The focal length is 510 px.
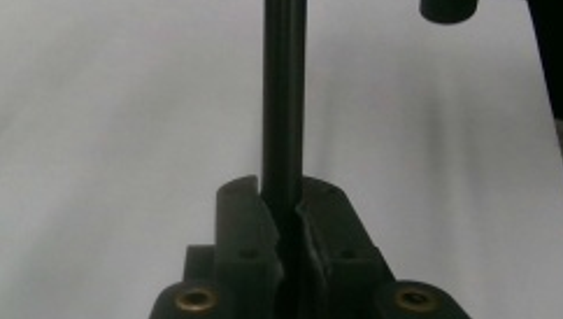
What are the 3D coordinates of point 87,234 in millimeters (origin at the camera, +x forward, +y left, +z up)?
(201, 81, -31)

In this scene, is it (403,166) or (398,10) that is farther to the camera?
(398,10)

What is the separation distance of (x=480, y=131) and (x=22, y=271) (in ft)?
0.86

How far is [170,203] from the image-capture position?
0.22 meters

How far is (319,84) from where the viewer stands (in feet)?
1.04

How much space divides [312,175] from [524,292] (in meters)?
0.11

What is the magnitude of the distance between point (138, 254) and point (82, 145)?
70mm

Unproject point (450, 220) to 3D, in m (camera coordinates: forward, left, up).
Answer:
(0.257, -0.082, -0.030)

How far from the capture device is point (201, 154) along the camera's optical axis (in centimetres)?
25.1

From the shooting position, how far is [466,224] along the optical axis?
257mm

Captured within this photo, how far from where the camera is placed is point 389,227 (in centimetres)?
24.5

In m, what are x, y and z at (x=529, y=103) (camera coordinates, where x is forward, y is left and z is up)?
(0.354, -0.162, 0.036)

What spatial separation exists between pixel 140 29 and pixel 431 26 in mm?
221

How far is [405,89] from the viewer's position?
1.098 feet

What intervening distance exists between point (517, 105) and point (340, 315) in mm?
317

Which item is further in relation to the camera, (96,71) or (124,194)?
(96,71)

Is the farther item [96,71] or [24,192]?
[96,71]

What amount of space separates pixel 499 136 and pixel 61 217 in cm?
25.3

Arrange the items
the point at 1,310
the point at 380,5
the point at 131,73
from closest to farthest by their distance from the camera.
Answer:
the point at 1,310 → the point at 131,73 → the point at 380,5

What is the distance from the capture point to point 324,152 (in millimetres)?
274

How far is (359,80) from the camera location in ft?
1.08

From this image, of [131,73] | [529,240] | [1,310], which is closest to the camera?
[1,310]

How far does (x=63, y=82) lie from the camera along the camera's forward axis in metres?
0.27
